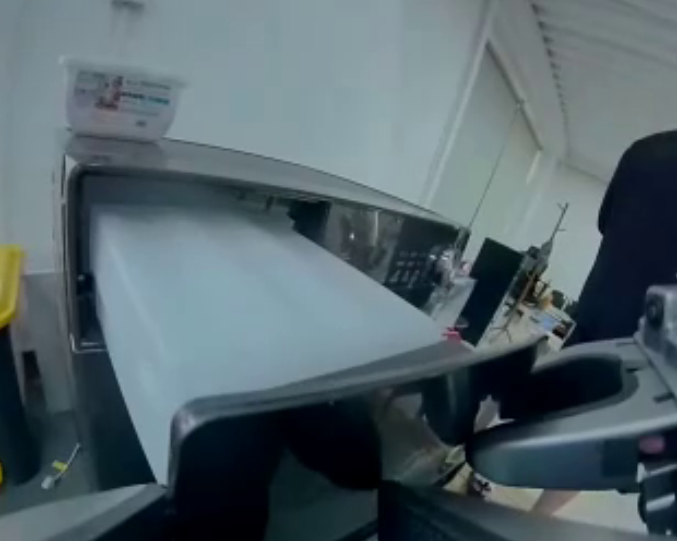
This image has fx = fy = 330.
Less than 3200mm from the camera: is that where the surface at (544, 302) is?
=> Nope.
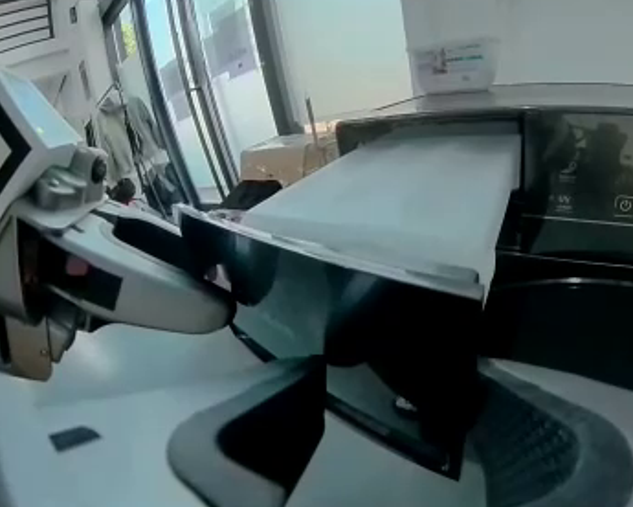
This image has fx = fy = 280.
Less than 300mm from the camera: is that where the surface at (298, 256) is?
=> Yep.
